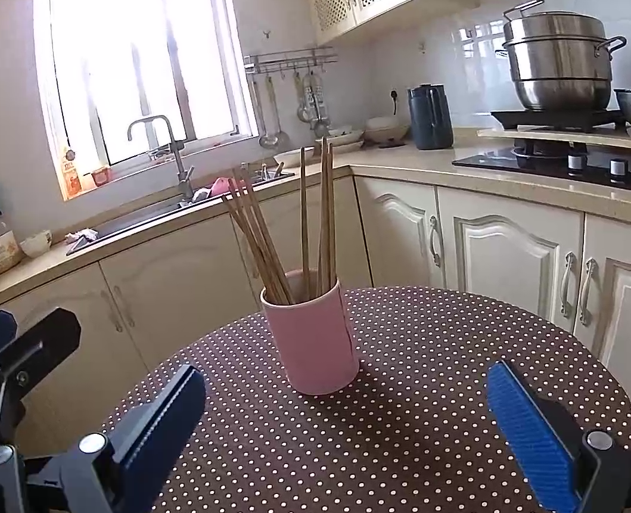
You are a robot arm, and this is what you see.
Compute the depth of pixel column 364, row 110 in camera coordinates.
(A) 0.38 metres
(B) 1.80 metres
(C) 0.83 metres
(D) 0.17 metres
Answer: B
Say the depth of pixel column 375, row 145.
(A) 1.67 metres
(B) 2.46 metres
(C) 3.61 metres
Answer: A
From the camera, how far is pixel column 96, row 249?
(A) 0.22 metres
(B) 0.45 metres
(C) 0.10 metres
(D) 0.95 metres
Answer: D
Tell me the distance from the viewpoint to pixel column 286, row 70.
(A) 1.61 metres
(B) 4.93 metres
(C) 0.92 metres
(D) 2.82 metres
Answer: A
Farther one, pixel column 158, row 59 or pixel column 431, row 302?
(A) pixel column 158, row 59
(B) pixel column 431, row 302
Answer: A
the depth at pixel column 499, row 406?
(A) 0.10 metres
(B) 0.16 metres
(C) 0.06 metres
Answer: A
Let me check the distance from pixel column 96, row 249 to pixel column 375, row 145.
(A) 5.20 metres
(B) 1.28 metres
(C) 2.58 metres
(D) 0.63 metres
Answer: B
